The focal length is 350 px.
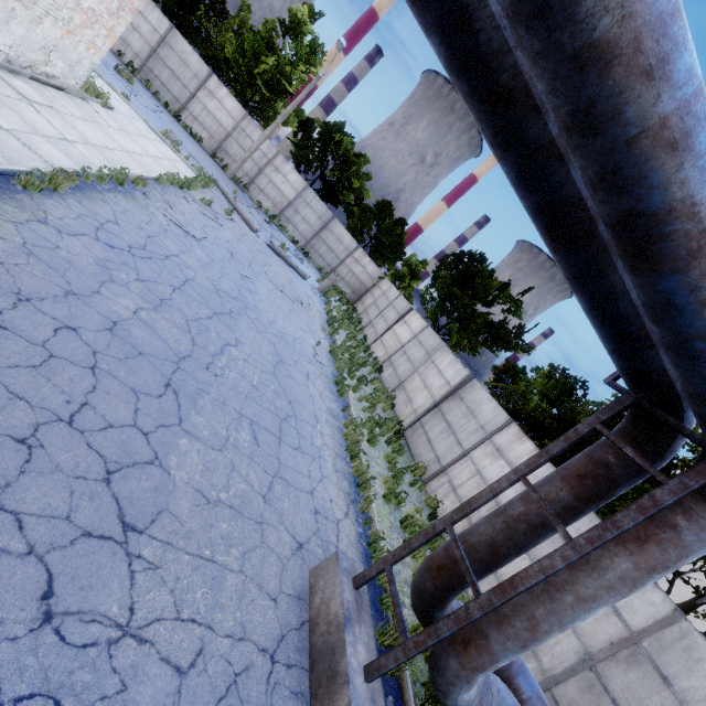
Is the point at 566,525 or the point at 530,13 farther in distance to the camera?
the point at 566,525

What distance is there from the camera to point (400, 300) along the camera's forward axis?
23.7 meters

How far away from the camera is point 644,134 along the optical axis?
172cm

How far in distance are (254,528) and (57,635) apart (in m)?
2.41

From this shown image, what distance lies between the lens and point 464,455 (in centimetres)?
1180

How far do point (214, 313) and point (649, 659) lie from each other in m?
10.8

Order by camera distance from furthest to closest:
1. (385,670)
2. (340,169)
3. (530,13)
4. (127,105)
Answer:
(340,169), (127,105), (385,670), (530,13)

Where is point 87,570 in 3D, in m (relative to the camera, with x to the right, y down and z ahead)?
(-2.32, 1.91, 3.09)

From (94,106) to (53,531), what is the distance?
1401cm

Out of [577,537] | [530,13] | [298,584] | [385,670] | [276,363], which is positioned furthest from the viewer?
[276,363]

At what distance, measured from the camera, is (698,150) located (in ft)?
5.75

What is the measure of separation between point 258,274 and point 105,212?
644cm

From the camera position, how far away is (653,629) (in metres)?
6.39

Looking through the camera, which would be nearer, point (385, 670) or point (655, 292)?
point (655, 292)

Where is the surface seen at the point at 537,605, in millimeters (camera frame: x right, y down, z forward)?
(1938, 2644, 3703)

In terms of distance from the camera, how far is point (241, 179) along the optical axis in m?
25.4

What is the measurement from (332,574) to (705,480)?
13.9 ft

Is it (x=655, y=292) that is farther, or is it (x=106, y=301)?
(x=106, y=301)

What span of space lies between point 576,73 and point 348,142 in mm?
32112

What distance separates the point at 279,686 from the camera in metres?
3.73

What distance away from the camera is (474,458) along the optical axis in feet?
37.8

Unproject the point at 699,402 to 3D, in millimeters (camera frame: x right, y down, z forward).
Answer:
(2772, 392, 2820)

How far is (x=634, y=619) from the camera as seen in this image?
6.67 m
